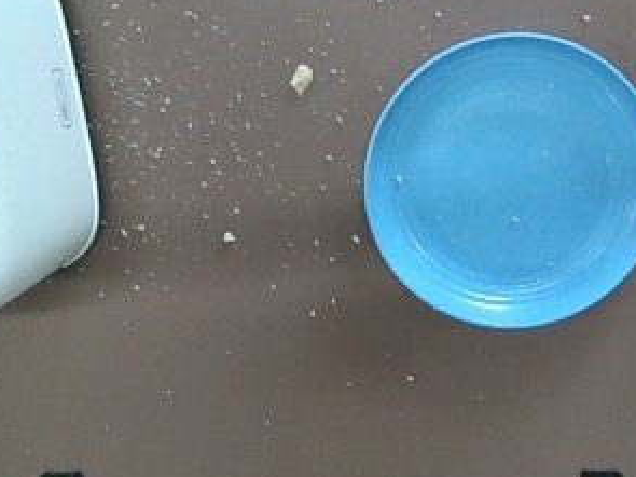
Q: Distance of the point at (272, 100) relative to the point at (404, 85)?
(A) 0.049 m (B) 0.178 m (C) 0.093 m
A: C
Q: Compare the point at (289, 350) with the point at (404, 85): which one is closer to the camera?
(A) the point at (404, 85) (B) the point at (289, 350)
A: A
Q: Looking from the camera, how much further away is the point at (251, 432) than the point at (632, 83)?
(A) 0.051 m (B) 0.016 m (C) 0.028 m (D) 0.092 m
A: D
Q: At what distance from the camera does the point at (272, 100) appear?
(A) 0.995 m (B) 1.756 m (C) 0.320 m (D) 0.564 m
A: D
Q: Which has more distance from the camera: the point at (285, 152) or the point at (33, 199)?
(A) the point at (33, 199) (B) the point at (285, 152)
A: B
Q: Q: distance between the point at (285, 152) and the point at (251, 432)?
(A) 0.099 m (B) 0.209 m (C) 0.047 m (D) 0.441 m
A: B
